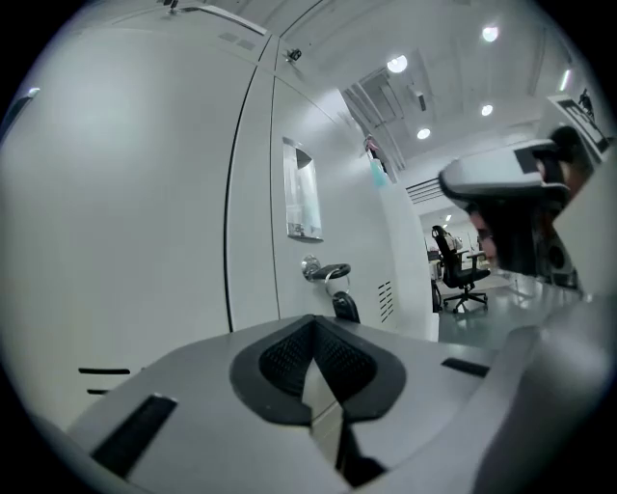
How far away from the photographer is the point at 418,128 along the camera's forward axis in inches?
138.52

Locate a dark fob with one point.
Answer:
(346, 307)

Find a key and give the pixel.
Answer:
(324, 272)

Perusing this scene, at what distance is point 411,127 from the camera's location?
3.541 m

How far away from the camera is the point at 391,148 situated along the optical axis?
4381mm

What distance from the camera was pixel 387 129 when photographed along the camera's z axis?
3.579m

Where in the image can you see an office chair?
(462, 276)
